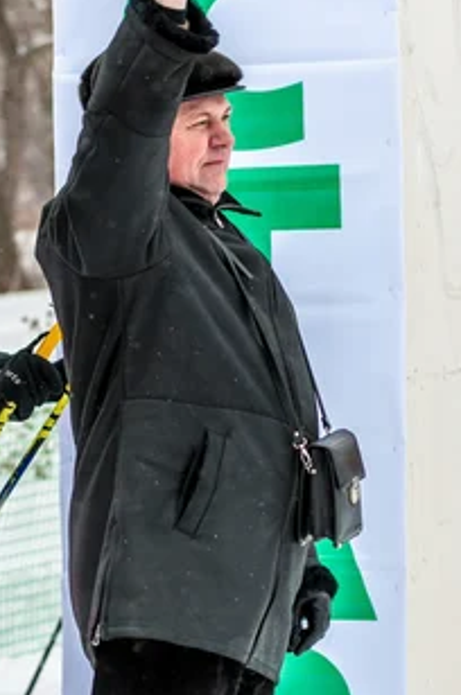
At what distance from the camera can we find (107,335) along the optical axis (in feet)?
19.3

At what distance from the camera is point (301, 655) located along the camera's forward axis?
23.4 ft

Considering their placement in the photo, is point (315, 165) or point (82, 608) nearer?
point (82, 608)

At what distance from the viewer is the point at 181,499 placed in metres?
5.74

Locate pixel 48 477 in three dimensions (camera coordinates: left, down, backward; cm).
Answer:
(92, 66, -1947)

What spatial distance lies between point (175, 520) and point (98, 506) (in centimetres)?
20

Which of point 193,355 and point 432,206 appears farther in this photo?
point 432,206

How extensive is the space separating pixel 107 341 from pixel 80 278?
0.40ft

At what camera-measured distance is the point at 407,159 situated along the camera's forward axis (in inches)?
281

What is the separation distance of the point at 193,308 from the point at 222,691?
0.59 metres

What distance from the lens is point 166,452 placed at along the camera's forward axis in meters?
5.76

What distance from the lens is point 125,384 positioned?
5834mm

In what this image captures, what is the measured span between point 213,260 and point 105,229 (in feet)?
2.00

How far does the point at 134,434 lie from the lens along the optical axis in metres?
5.78

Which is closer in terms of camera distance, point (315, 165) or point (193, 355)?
point (193, 355)

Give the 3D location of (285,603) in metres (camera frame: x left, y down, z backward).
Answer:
(-0.09, 0.40, -6.06)

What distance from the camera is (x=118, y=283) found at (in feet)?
19.2

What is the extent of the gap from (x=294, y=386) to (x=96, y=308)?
45 cm

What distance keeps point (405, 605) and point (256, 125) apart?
95cm

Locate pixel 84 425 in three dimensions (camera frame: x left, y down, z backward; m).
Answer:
(0.23, 0.12, -5.98)

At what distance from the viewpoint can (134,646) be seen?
18.9 feet
